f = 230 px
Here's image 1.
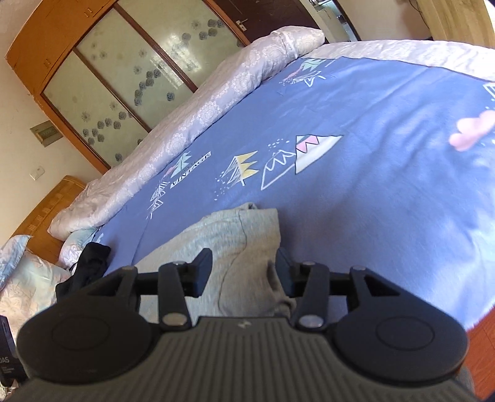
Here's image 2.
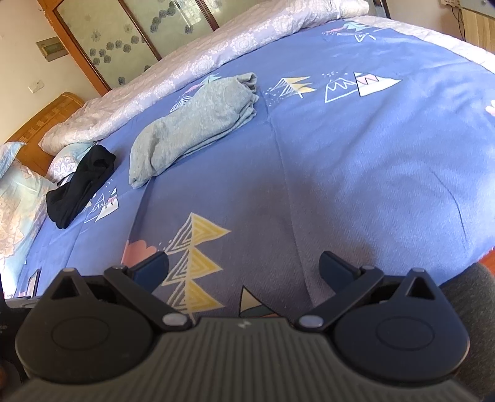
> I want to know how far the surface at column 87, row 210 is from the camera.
approx. 19.2 in
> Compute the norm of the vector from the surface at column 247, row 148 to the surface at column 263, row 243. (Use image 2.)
approx. 6.4 in
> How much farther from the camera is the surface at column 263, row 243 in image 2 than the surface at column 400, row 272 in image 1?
2.8 in
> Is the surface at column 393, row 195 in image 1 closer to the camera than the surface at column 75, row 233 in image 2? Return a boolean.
true
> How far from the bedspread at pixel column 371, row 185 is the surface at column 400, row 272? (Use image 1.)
approx. 4.0 in
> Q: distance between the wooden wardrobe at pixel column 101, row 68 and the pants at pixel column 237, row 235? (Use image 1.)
approx. 97.9 in
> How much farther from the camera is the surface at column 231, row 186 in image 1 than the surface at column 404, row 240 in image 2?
10.9 in
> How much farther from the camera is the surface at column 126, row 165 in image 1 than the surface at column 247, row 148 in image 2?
43.3 in
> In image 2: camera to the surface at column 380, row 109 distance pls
approx. 9.8 in
